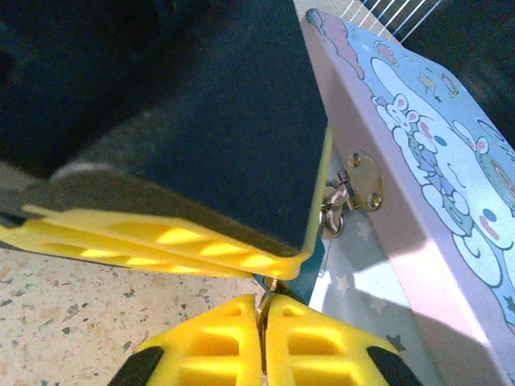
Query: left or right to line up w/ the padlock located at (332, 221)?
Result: Hmm, right.
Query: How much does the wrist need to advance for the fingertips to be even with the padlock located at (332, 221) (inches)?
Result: The padlock located at (332, 221): 1.0 inches.
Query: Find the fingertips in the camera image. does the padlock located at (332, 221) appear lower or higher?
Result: In the camera image, the padlock located at (332, 221) appears higher than the fingertips.
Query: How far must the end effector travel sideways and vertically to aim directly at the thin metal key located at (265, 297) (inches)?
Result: The offset is 0.0 inches to the right and 0.3 inches up.
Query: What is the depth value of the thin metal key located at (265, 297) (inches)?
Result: It's about 3.5 inches away.
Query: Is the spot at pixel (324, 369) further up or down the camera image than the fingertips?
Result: In the camera image, the spot at pixel (324, 369) appears further down.
